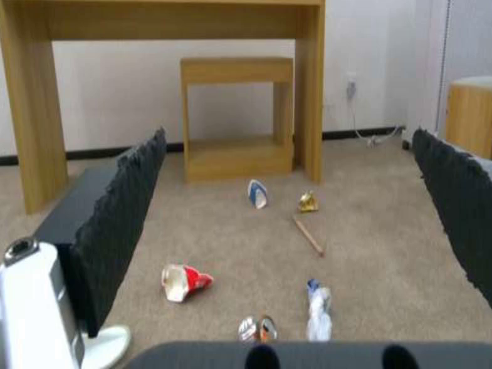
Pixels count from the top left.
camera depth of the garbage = 85 centimetres
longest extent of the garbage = 15 centimetres
